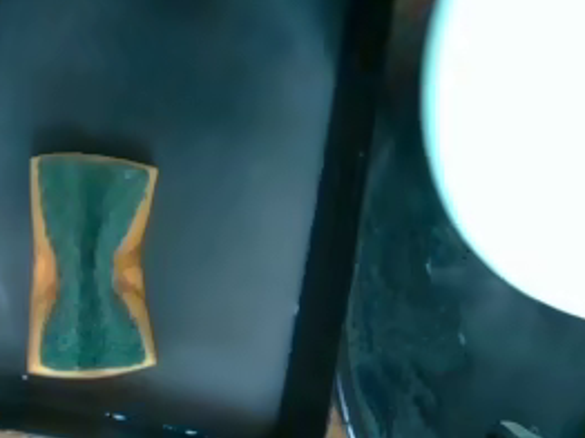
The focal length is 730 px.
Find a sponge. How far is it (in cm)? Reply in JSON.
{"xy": [88, 267], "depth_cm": 30.2}
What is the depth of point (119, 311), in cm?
30.5
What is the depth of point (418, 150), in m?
0.372
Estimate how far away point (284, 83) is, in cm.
36.4
